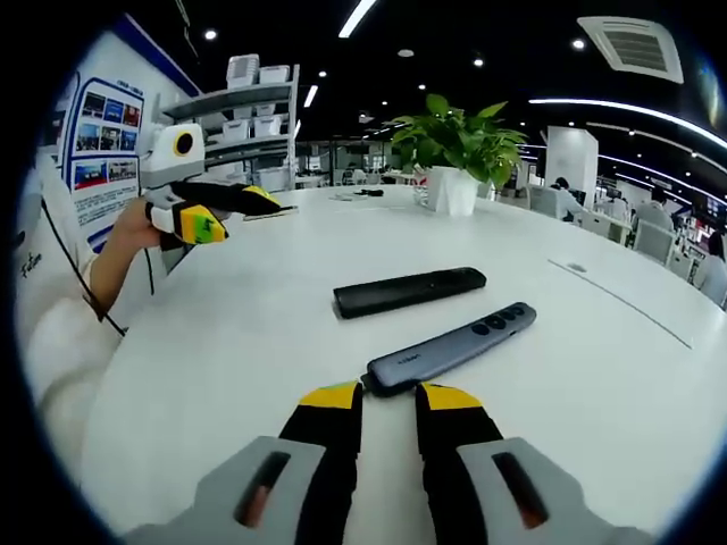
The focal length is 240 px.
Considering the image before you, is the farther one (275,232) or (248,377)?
(275,232)

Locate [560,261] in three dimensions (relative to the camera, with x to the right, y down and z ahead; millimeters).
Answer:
(303, -29, 328)

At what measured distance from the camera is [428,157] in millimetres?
499

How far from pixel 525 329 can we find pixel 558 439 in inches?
4.18

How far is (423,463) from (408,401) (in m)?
0.039

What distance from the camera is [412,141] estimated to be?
590 mm

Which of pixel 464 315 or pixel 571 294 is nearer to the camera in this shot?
pixel 464 315

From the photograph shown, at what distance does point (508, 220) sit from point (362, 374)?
66.8 cm

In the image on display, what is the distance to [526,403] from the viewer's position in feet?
0.357

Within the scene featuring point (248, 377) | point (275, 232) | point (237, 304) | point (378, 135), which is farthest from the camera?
point (378, 135)

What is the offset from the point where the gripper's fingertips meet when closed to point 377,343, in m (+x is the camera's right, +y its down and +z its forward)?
(-0.015, -0.010, 0.036)

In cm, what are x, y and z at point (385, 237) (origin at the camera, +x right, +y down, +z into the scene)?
(0.4, -6.9, 40.0)

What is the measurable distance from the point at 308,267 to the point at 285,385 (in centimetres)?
18.0

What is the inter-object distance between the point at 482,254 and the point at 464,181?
330 millimetres

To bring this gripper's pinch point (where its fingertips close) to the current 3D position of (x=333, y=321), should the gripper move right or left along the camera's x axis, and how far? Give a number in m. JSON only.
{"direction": "left", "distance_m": 0.051}

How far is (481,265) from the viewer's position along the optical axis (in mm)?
302

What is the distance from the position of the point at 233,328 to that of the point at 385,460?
154 mm

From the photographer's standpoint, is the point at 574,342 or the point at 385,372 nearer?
the point at 385,372

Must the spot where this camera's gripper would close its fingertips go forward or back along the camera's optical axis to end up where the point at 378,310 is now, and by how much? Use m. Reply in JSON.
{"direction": "forward", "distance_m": 0.067}

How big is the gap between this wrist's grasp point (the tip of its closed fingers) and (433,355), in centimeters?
2.2

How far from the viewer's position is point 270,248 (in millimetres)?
350

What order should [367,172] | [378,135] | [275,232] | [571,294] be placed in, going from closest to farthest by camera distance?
[571,294] < [275,232] < [378,135] < [367,172]

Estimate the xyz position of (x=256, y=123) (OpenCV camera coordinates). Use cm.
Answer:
(-124.0, -151.5, 172.0)

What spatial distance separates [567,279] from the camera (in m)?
0.266

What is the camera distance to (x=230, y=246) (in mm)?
363

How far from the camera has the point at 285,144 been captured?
82.68 inches

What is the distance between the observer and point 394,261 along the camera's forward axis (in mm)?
302
